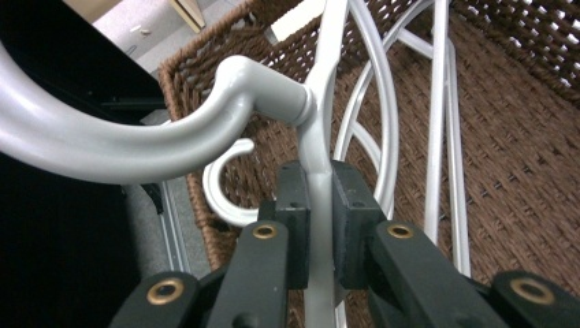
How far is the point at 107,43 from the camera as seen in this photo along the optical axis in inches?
39.18

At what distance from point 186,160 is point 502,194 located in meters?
0.235

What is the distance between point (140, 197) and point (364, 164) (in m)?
1.190

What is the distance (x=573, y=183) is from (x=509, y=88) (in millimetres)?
85

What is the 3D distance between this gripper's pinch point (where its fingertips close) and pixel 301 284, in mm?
42

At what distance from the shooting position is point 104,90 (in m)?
1.137

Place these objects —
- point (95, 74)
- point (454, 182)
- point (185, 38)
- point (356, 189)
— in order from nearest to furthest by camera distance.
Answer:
point (356, 189) < point (454, 182) < point (95, 74) < point (185, 38)

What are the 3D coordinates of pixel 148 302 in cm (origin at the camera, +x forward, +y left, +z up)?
(5.4, 2.6, -2.6)

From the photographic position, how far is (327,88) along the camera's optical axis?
0.104 metres

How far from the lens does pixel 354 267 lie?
0.081 metres

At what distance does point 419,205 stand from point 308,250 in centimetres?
18.4

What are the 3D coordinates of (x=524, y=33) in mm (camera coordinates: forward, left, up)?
(225, -179, 100)

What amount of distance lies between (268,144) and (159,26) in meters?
1.849

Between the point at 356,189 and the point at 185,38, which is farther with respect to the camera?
the point at 185,38

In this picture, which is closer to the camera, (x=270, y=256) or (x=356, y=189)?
(x=270, y=256)

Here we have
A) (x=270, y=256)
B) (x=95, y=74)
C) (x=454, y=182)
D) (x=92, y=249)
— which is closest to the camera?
(x=270, y=256)

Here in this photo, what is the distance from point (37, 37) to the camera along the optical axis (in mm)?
898

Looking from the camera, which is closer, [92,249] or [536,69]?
[536,69]

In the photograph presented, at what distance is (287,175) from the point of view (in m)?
0.102

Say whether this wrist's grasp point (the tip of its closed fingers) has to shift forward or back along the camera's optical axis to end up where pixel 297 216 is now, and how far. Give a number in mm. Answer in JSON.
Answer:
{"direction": "back", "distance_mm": 34}

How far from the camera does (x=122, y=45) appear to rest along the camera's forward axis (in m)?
1.880

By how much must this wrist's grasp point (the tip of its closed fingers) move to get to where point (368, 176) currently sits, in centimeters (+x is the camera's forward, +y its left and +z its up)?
(14.6, -5.9, -0.4)

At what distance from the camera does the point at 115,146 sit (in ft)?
0.200

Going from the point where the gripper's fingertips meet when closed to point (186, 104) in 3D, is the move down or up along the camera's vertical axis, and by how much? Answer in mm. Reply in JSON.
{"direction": "up", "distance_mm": 57}

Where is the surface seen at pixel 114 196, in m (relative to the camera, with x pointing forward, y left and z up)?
(1.138, 0.677, -0.123)

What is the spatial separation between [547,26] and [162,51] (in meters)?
1.827

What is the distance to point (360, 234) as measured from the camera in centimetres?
7.9
